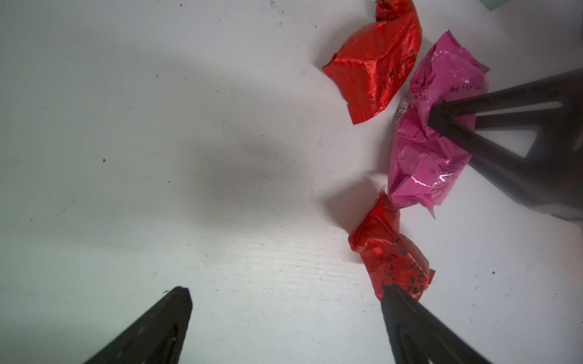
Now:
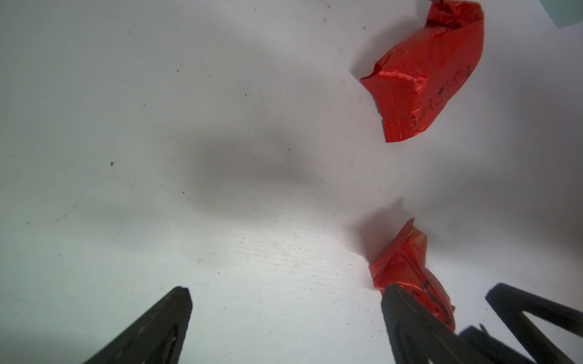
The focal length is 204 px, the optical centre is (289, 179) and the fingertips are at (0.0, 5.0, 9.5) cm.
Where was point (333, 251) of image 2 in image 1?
[314, 227]
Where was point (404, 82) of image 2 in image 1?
[356, 66]
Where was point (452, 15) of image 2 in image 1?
[393, 11]
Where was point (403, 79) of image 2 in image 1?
[356, 64]
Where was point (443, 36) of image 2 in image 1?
[385, 26]
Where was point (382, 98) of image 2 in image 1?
[342, 82]
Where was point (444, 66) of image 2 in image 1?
[389, 50]
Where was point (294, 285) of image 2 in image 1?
[280, 263]
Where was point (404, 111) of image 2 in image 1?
[363, 92]
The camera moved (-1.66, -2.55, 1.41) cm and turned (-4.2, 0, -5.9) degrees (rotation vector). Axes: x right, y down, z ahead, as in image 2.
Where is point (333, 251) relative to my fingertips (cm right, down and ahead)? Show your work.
Match in image 1: (314, 227)
Lens distortion: small
Without the rotation = (314, 227) rotated by (4.2, 0, 5.9) degrees = (309, 214)
Shift in y = 214 - 251 = -37 px
Pixels from centre = 214 - 179 = 35 px
Depth = (focal length × move down - pixels from centre × move ahead) / shift = (204 × (-2.55) - 35 × 1.41) / (-37) = (-520.2 - 49.35) / (-37) = -569.55 / (-37) = 15.4 cm
Right of the camera ≈ 3.3 cm
Down from the camera ≈ 5.1 cm
Offset = (right, down, depth) - fingertips = (3.3, 5.1, 15.4) - (0.0, 5.0, 9.5) = (3.3, 0.1, 5.9) cm
Is that point where the fingertips would close? no
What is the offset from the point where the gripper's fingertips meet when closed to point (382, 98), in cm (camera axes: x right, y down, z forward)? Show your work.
Match in image 1: (342, 82)
Lens distortion: small
Without the rotation = (342, 82) rotated by (4.2, 0, 5.9) degrees = (355, 69)
Shift in y = 69 - 98 = -29 px
Pixels from centre = 69 - 179 = -110 px
Depth = (focal length × move down - pixels from centre × move ahead) / shift = (204 × (-2.55) - (-110) × 1.41) / (-29) = (-520.2 - (-155.1)) / (-29) = -365.1 / (-29) = 12.6 cm
Right of the camera ≈ 5.7 cm
Down from the camera ≈ -4.7 cm
Offset = (right, down, depth) - fingertips = (5.7, -4.7, 12.6) - (0.0, 5.0, 9.5) = (5.7, -9.7, 3.1) cm
Is that point where the fingertips would close? no
